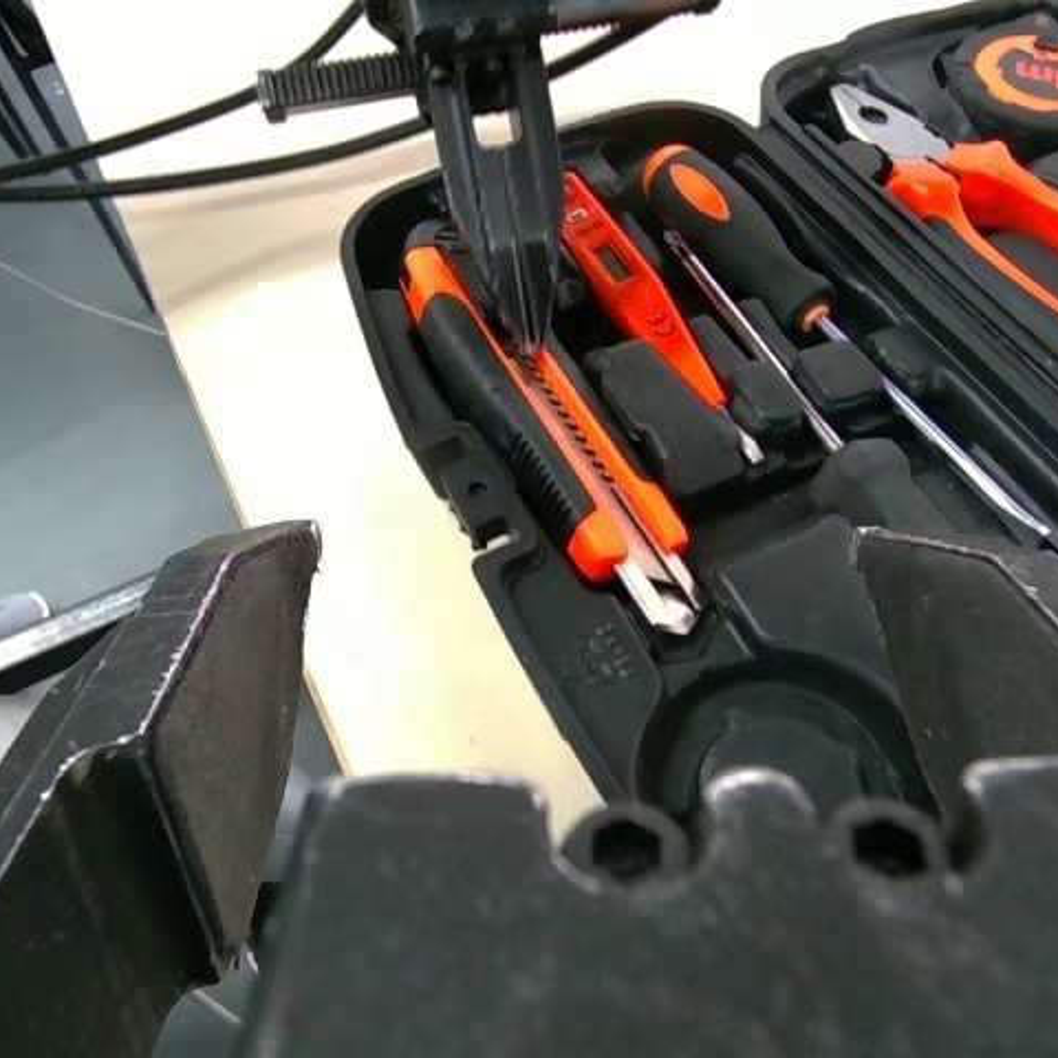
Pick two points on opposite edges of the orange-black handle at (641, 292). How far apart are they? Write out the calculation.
Physical span ~ 1.8 cm
Edge pixels: (611, 316), (660, 278)
Apparent span = sqrt((660 - 611)**2 + (316 - 278)**2) = 62 px
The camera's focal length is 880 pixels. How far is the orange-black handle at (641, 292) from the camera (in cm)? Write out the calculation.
Depth = focal length * physical span / apparent span = 880 * 1.8 / 62 = 25.5 cm
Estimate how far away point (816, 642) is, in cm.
18.8
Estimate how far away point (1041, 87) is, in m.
0.28
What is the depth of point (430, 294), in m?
0.24
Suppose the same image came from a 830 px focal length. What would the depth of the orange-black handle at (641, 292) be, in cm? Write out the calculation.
Depth = focal length * physical span / apparent span = 830 * 1.8 / 62 = 24.1 cm
